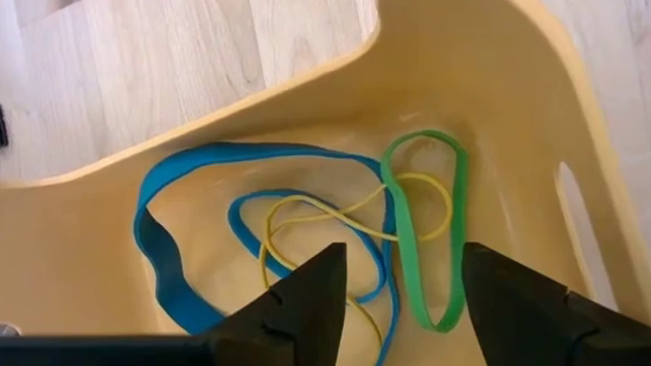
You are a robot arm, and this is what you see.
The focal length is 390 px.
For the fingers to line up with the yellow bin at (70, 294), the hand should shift 131mm left.
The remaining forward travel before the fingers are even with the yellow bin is 35mm.
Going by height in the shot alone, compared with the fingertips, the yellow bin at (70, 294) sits lower.
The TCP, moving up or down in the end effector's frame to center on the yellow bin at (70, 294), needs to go 38mm down.
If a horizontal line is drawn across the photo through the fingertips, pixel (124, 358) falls below it.
